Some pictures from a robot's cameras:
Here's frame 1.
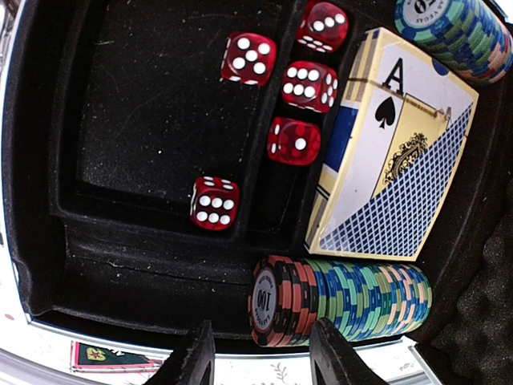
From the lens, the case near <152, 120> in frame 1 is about 0.095 m away.
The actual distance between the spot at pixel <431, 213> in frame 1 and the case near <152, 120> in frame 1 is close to 0.128 m.
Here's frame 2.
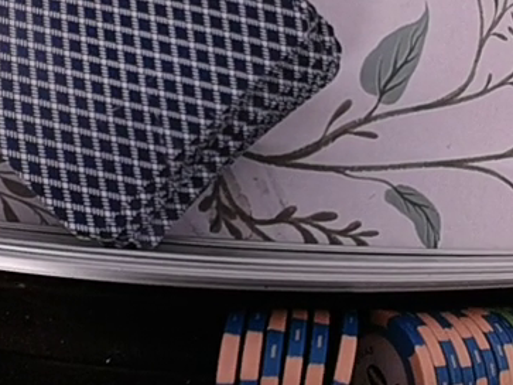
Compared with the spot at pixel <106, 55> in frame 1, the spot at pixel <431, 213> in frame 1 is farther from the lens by 0.029 m.
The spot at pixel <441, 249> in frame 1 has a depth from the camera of 0.114 m.
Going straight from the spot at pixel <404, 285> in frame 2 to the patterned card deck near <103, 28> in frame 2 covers 0.078 m.
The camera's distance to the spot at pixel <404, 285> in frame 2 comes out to 0.095 m.
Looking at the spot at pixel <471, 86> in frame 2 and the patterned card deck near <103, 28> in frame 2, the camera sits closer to the patterned card deck near <103, 28> in frame 2.
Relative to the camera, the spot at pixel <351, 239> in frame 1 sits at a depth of 0.107 m.
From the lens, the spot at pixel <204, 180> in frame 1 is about 0.098 m away.
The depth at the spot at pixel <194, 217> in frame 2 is 0.116 m.
